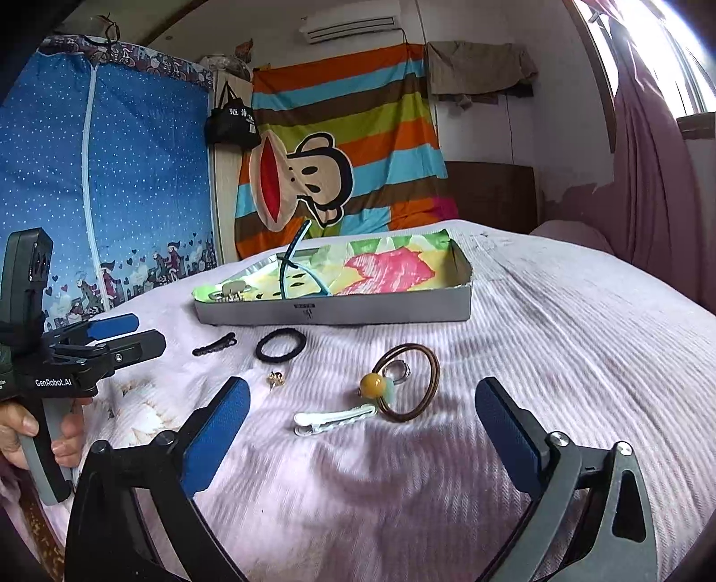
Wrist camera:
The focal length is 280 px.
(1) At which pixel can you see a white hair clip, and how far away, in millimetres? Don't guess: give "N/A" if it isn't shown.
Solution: (334, 419), 170 millimetres
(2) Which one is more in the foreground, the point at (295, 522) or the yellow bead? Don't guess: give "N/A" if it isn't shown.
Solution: The point at (295, 522)
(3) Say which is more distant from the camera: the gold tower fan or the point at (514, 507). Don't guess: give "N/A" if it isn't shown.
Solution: N/A
